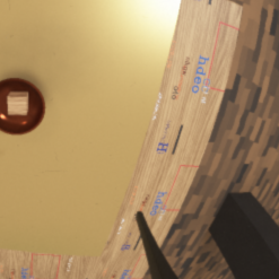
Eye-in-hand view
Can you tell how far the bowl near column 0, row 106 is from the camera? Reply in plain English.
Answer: It's about 306 mm away.
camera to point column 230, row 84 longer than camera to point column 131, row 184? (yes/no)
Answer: yes
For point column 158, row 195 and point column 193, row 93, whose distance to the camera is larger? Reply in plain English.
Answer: I'd go with point column 158, row 195.
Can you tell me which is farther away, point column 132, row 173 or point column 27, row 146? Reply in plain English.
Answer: Point column 132, row 173 is further away.
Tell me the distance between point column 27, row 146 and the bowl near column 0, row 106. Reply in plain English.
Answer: Roughly 76 mm.
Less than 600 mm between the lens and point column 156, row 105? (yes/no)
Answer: yes
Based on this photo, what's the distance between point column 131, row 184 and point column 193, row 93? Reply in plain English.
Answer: I'd say 189 mm.
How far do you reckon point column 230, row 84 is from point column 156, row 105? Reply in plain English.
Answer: Somewhere around 1027 mm.
